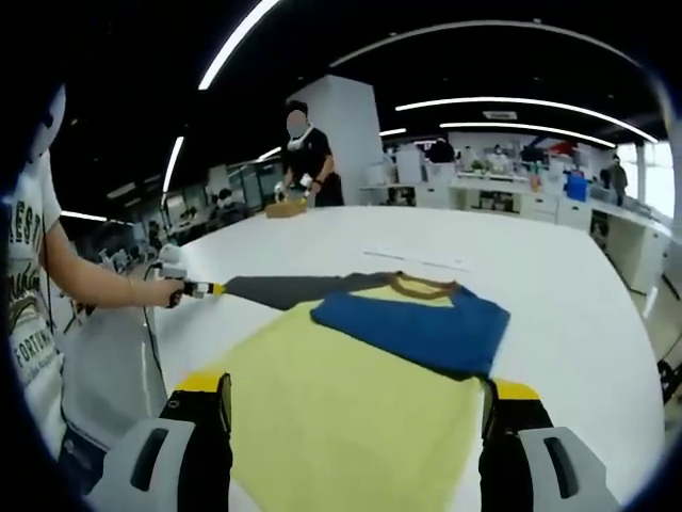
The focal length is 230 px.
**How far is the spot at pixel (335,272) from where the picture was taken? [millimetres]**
536

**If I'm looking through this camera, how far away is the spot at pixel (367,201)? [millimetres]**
3037

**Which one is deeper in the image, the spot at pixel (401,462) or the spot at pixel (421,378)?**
spot at pixel (421,378)

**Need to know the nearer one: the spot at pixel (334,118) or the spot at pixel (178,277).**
spot at pixel (178,277)

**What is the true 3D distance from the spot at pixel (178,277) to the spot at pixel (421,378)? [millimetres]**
500

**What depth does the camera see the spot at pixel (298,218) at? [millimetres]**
1316

